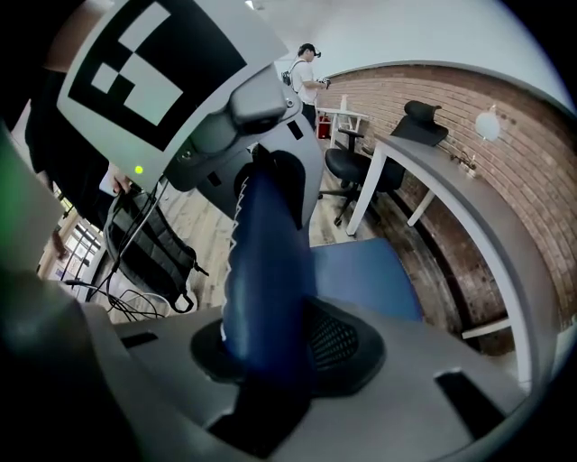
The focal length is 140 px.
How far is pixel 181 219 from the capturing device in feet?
4.06

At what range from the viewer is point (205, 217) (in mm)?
1243

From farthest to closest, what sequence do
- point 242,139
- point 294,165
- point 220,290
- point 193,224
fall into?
point 193,224
point 220,290
point 294,165
point 242,139

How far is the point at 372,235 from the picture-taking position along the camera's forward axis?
1020 mm

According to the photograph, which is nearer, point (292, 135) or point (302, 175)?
point (292, 135)

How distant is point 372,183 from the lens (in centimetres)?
68.0

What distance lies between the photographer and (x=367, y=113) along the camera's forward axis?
4.558 feet

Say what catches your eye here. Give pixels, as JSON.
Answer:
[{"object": "desk", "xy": [468, 198]}, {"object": "blue backrest", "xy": [266, 280]}, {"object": "seat", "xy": [361, 276]}, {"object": "dark bag", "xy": [149, 249]}]

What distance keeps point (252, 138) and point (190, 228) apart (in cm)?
141.7

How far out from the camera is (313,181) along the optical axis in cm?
11.6

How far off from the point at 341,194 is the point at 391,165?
1.660 ft

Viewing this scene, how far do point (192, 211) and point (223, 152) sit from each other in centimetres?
160.6

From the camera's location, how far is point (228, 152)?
79mm

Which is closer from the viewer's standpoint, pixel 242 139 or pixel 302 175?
pixel 242 139

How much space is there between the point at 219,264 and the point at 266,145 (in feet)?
3.33

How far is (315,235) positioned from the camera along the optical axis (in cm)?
105.0

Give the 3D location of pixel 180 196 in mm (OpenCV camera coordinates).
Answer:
(-1464, -429, 1538)

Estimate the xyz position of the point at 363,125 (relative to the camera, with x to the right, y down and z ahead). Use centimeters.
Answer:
(108.8, -148.2, 155.4)
